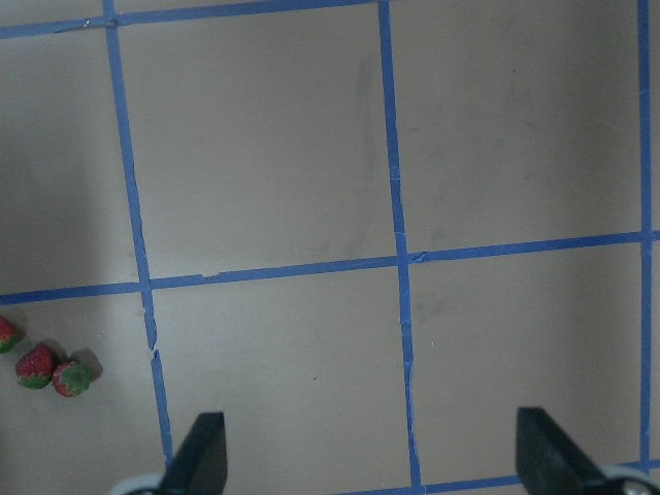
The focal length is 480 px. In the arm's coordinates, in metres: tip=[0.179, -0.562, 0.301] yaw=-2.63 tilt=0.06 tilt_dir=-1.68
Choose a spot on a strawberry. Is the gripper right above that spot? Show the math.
Strawberry: pixel (35, 368)
Going straight down, the gripper lands at: (337, 291)
Error right in the image ≈ -0.275 m
Error up in the image ≈ -0.060 m
Image right, in the arm's axes = (cos(yaw), sin(yaw)) = (cos(-2.63), sin(-2.63)) = (-0.872, -0.490)
Image up, in the arm's axes = (-sin(yaw), cos(yaw)) = (0.490, -0.872)
Move = error right × image right + error up × image up = -0.275 × (-0.872, -0.490) + (-0.060) × (0.490, -0.872) = (0.210, 0.187) m
Goal = tip + move = (0.179, -0.562) + (0.210, 0.187) = (0.389, -0.375) m
Distance to move = √(0.210² + 0.187²) = 0.281 m
Lined up (within 0.02 m)? 0.281 ≥ 0.02, so no
